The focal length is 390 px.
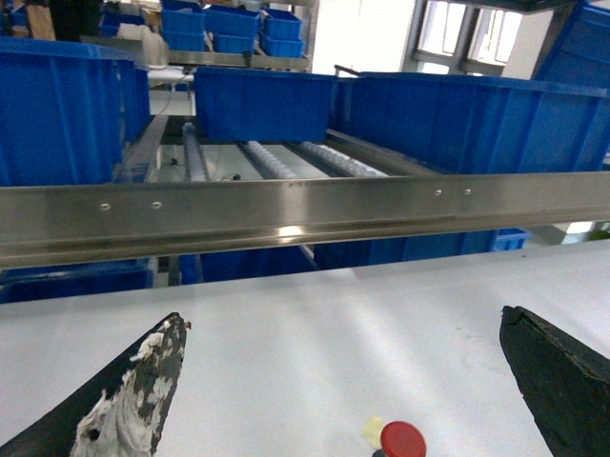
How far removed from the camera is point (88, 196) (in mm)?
449

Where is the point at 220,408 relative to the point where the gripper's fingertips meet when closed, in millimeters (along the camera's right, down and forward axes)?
(-109, 161, 310)

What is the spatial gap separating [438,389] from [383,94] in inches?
26.59

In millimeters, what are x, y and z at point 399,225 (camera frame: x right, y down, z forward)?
(135, -19, 615)

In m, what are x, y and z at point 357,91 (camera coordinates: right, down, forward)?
(0.113, -0.379, 1.004)

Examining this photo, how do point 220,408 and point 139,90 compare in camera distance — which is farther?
point 139,90

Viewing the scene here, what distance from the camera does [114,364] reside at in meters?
0.078

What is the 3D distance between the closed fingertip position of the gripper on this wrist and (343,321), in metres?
0.462

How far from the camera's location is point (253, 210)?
0.521 metres

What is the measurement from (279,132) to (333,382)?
705 mm

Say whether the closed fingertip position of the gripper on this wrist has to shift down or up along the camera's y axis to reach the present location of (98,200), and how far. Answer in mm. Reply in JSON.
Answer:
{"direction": "up", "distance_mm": 66}

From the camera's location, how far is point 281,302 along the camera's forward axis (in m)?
0.571

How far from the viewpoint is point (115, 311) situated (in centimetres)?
52.2

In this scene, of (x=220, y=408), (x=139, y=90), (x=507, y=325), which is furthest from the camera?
(x=139, y=90)

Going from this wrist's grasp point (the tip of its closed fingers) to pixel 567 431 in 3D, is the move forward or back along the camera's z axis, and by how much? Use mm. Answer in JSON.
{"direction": "back", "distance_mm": 19}

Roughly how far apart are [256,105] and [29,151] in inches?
23.50

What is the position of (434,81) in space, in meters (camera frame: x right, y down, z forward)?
(0.221, -0.289, 0.713)

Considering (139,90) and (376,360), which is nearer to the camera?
(376,360)

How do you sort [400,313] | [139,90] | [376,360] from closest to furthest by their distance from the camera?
[376,360] → [400,313] → [139,90]

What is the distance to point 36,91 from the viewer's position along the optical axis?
39.7cm

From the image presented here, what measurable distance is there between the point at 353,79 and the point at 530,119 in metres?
0.506

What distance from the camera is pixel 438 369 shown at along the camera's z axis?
0.491 metres

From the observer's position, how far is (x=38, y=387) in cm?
41.2

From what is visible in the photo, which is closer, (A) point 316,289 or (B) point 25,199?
(B) point 25,199

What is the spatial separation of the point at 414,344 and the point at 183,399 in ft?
0.986

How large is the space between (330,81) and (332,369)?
2.448 feet

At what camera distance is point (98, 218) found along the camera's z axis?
46.3 cm
